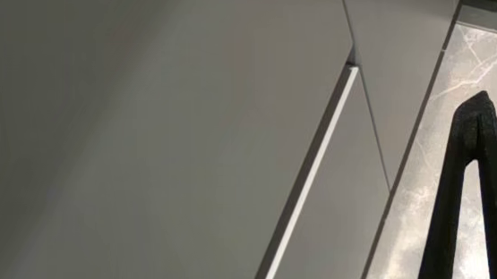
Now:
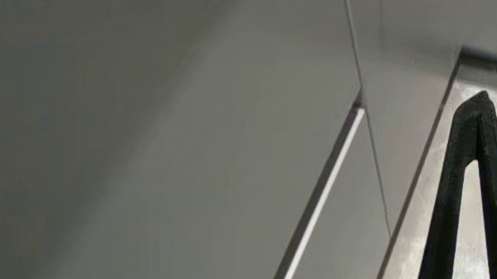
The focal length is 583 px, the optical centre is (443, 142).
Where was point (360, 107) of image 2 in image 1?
[353, 66]
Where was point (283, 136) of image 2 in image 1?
[263, 109]
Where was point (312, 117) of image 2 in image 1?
[296, 84]
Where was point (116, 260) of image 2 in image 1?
out of view
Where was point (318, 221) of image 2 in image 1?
[309, 191]
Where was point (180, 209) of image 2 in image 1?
[140, 209]
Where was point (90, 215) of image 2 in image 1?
[19, 238]
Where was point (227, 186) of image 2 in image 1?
[197, 174]
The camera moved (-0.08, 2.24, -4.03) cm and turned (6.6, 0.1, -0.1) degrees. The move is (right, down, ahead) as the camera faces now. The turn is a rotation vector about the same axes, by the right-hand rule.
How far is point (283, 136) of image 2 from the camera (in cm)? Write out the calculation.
In image 1: (263, 109)
Lens distortion: small
Without the rotation = (263, 109) rotated by (-6.6, -0.1, 0.1) degrees = (262, 176)
Parallax in y = 176 - 136 = 40 px
Pixels from centre = 176 - 142 = 34 px
Depth = (focal length * move down - pixels from centre * move ahead) / parallax = (583 * 2.24 - 34 * (-4.03)) / 40 = (1305.92 - (-137.02)) / 40 = 1442.94 / 40 = 36.1 cm
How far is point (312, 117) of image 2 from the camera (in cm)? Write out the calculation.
In image 1: (296, 84)
Lens distortion: small
Without the rotation = (296, 84) rotated by (-6.6, -0.1, 0.1) degrees = (296, 151)
Parallax in y = 151 - 117 = 34 px
Pixels from centre = 151 - 142 = 9 px
Depth = (focal length * move down - pixels from centre * move ahead) / parallax = (583 * 2.24 - 9 * (-4.03)) / 34 = (1305.92 - (-36.27)) / 34 = 1342.19 / 34 = 39.5 cm
